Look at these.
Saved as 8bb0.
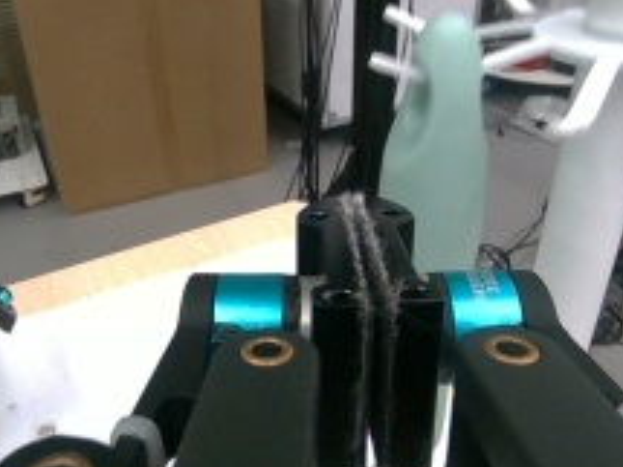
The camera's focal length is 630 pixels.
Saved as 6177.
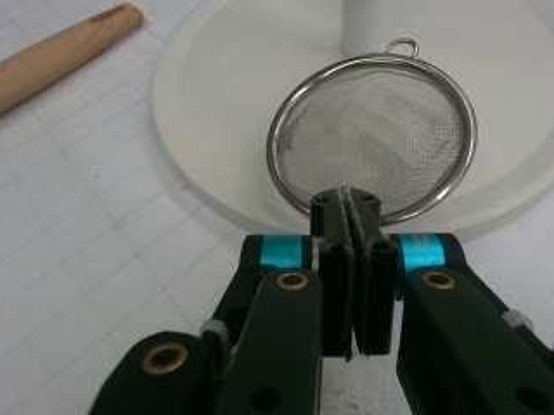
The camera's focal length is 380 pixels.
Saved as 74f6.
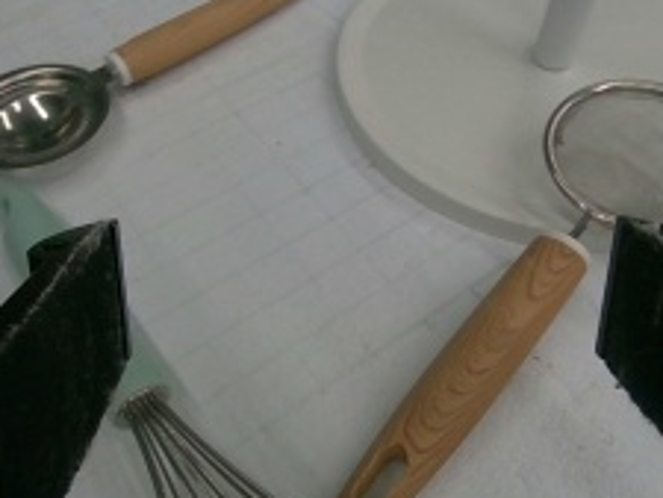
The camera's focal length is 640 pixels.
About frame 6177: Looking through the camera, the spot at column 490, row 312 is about 0.2 ft away.
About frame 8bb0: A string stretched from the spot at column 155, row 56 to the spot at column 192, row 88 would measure 0.5 ft.
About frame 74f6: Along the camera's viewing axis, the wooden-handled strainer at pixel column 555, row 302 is 0.7 ft out.
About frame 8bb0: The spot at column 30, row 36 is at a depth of 5.8 ft.
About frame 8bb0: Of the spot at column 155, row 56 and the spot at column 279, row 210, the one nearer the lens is the spot at column 279, row 210.
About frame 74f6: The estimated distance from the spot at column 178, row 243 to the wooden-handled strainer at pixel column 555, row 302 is 0.5 ft.
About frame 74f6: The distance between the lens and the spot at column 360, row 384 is 0.8 ft.
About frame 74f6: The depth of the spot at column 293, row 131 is 1.0 ft.
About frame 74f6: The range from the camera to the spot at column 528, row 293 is 0.7 ft.
